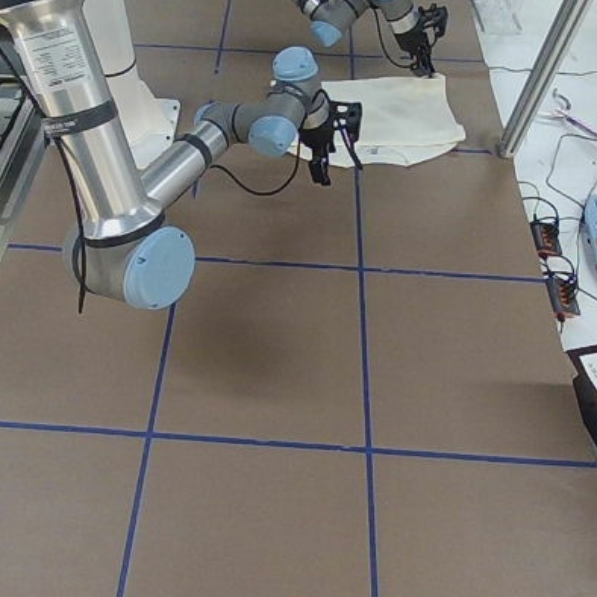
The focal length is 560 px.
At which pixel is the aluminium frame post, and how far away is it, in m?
(564, 26), 1.139 m
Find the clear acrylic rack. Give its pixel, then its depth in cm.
(499, 11), 198.1 cm
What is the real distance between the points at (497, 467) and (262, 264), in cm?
60.9
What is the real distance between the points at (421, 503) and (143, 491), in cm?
47.9
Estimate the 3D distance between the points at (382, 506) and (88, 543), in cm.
49.4
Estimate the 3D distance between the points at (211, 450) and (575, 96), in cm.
159.5
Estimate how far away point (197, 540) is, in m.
0.92
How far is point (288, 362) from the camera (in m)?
1.11
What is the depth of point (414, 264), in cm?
125.2
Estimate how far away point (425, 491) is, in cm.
96.7
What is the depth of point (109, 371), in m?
1.09
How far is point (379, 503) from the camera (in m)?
0.96
